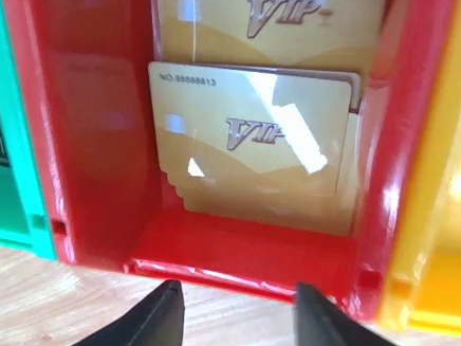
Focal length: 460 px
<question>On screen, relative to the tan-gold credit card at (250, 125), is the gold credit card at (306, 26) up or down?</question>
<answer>up</answer>
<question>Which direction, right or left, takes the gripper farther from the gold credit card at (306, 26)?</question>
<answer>left</answer>
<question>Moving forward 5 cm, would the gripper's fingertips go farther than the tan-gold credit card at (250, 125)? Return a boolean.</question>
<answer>false</answer>
